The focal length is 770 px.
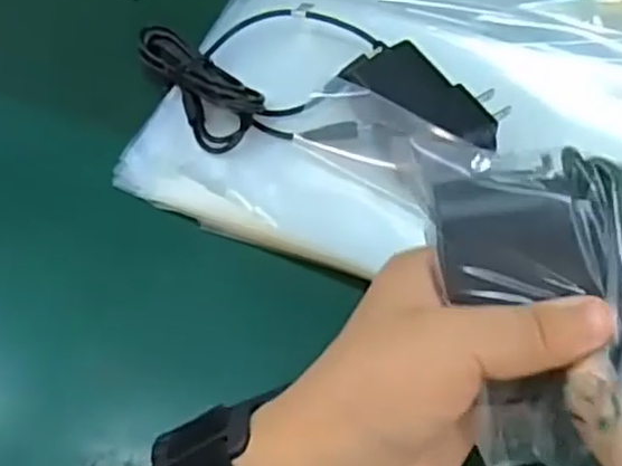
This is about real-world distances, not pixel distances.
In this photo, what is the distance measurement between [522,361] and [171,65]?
0.25 m

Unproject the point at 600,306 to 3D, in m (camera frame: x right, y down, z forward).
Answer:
(0.085, 0.021, 0.222)

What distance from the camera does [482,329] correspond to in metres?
0.22

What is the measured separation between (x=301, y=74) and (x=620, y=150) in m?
0.16

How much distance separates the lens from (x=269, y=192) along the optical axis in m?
0.37

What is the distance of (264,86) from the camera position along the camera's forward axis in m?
0.40

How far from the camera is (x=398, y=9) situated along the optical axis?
1.392ft

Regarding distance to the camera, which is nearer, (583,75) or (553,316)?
(553,316)

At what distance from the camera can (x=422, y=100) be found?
1.158ft

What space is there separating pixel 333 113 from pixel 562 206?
0.559 feet

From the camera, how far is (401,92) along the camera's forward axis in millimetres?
358

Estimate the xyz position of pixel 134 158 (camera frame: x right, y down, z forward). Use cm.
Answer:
(-8.9, -3.9, 39.3)

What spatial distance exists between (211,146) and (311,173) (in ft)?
0.17

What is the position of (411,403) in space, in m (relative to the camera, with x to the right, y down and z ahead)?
(0.029, 0.049, 0.220)

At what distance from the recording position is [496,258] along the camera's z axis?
0.23 meters

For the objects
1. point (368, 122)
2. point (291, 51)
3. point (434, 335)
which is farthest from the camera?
point (291, 51)

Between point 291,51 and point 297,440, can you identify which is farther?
point 291,51

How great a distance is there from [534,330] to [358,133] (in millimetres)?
173

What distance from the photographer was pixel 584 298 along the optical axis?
0.734ft

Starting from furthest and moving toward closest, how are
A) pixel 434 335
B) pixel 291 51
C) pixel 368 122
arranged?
1. pixel 291 51
2. pixel 368 122
3. pixel 434 335

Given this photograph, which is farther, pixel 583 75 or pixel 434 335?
pixel 583 75

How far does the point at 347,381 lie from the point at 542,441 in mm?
66

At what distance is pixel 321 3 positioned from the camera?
0.41m
